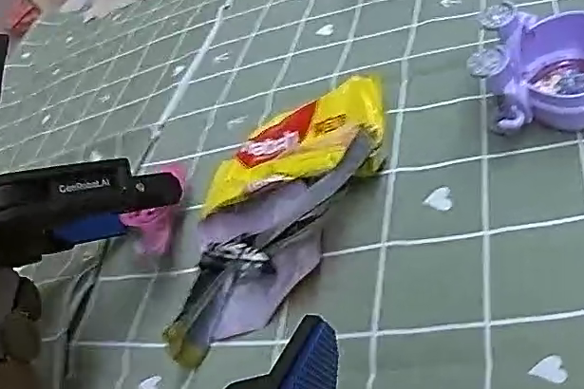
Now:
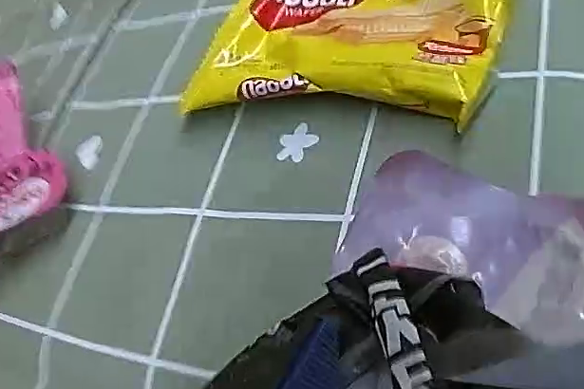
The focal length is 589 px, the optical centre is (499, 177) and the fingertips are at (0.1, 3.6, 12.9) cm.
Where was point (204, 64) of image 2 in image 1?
[214, 187]
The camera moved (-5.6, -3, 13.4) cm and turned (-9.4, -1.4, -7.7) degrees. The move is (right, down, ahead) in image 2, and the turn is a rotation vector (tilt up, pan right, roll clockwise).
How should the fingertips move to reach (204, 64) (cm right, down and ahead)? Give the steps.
Same point in image 1: (214, 187)
Lens distortion: too large to triangulate
Depth by eye ≈ 17.9 cm
Right of the camera ≈ -10.0 cm
Down from the camera ≈ -3.8 cm
From the fingertips = (right, down, depth) − fingertips = (-10.0, -3.8, 17.9) − (0.1, 3.6, 12.9) = (-10.1, -7.4, 5.0) cm
Between the fingers? no
